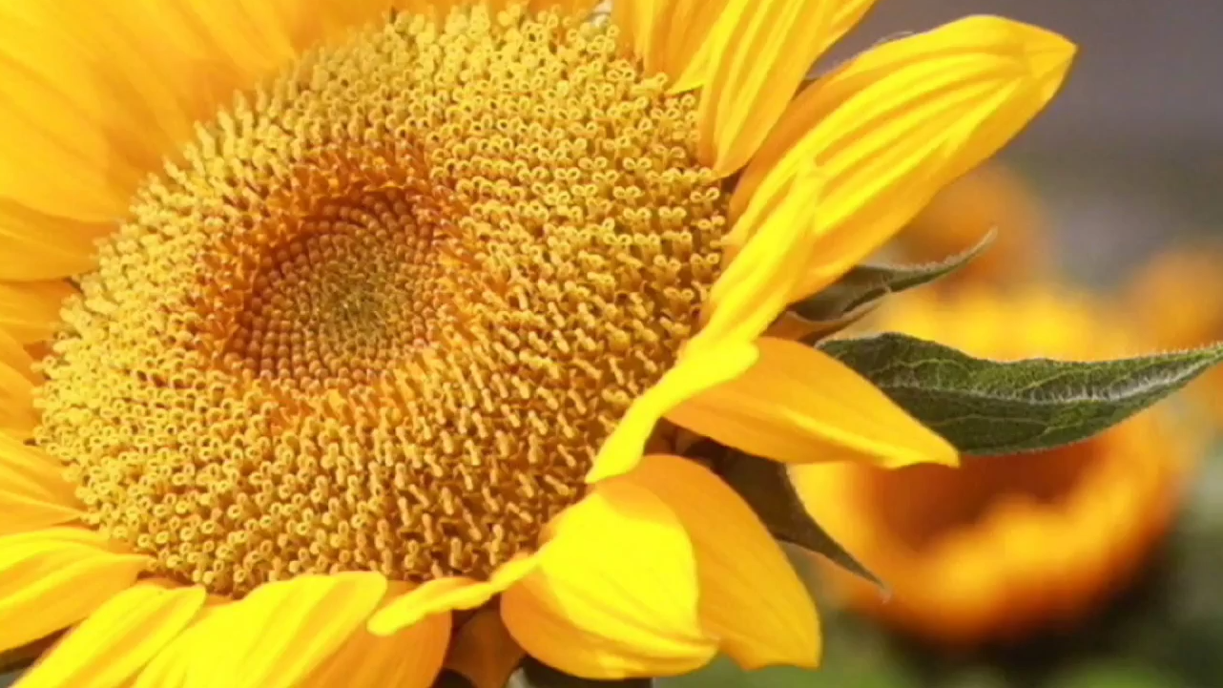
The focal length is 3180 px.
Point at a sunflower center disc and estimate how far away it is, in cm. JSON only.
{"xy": [384, 304], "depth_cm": 42.4}
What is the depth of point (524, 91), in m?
0.420
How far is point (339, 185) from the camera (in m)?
0.437
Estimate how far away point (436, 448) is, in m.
0.398
